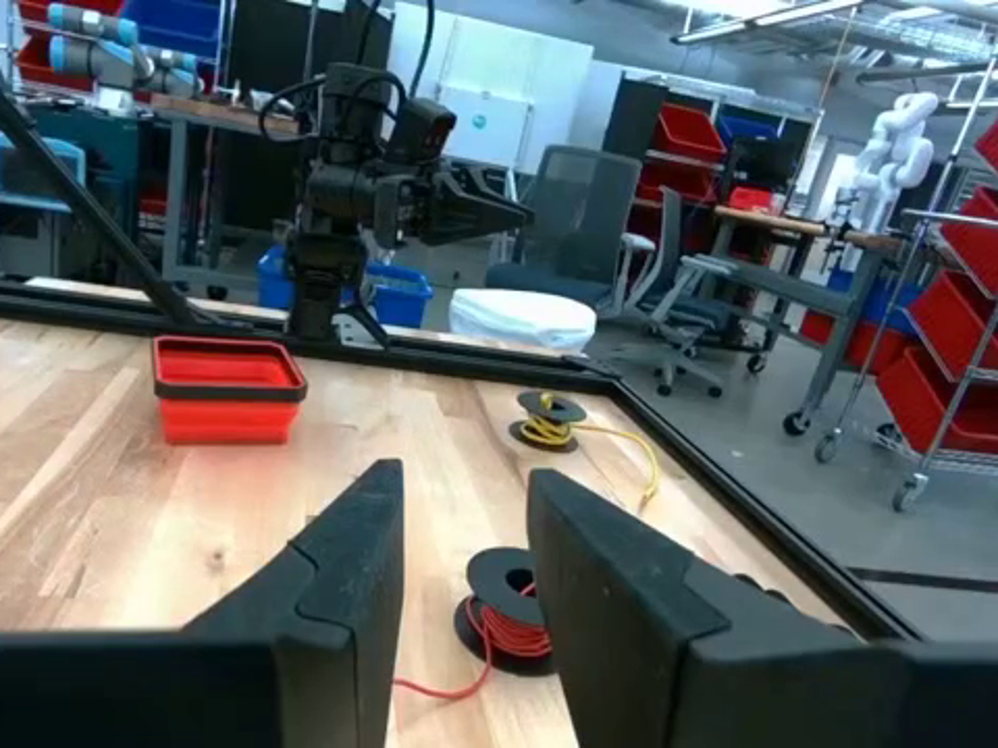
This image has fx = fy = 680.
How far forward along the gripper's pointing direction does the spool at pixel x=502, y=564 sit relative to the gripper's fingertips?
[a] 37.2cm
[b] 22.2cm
[b] 22.2cm

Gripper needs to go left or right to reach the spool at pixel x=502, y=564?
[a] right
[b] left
[a] right

